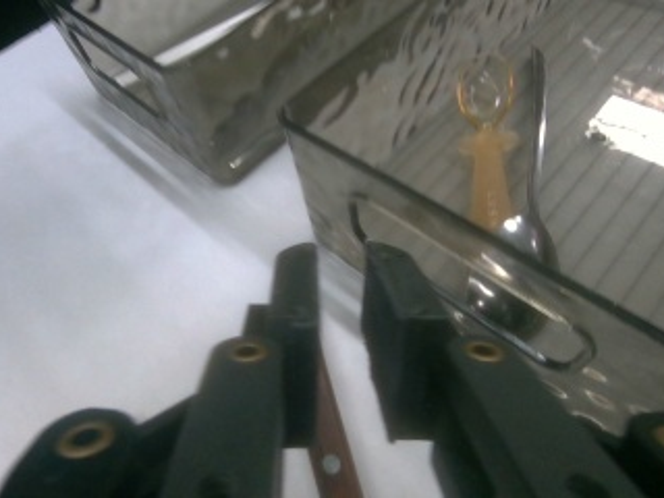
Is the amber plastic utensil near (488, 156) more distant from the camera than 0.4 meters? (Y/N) N.
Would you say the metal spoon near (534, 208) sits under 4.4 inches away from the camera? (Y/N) N.
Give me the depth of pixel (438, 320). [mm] About 75 millimeters.
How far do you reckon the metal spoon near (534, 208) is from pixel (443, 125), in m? About 0.067 meters apart.
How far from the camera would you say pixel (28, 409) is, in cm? I'd estimate 18.5 centimeters.
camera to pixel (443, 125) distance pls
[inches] Its depth is about 9.6 inches.
